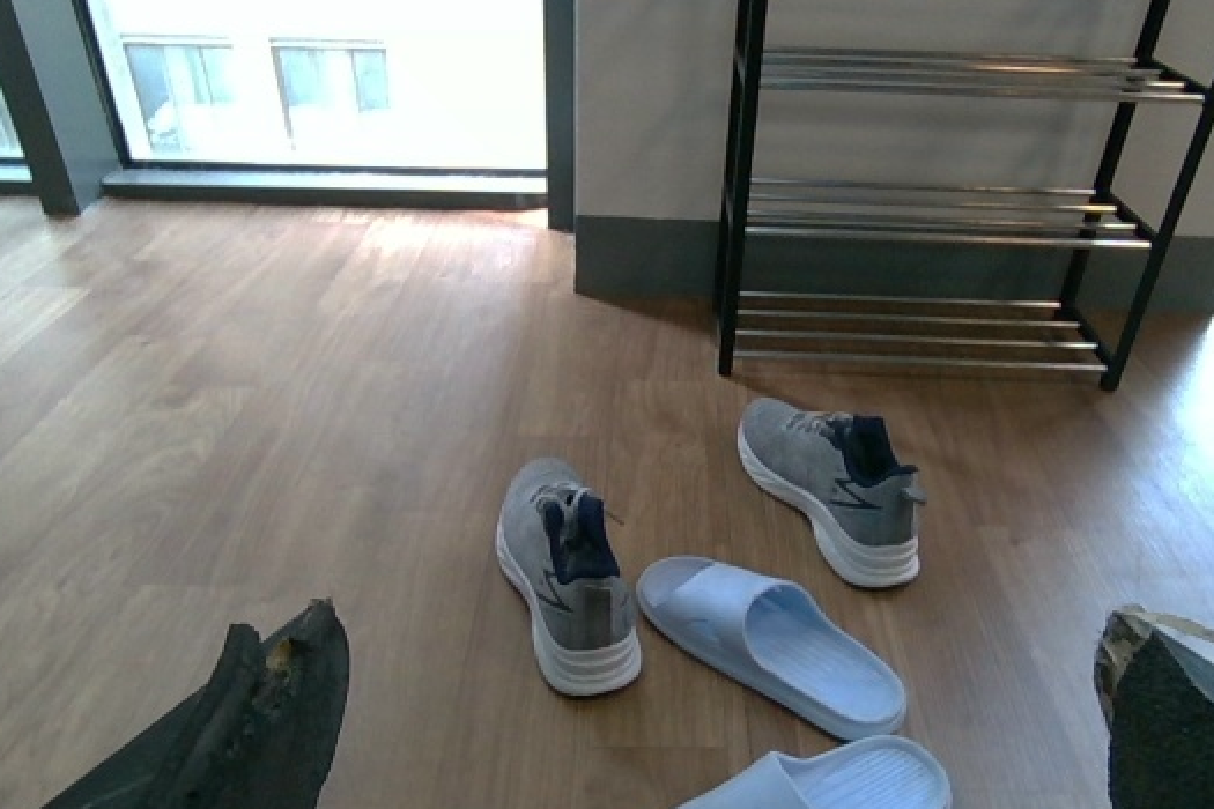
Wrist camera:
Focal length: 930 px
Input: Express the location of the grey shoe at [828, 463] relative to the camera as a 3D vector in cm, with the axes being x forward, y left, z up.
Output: [85.7, -18.5, -2.1]
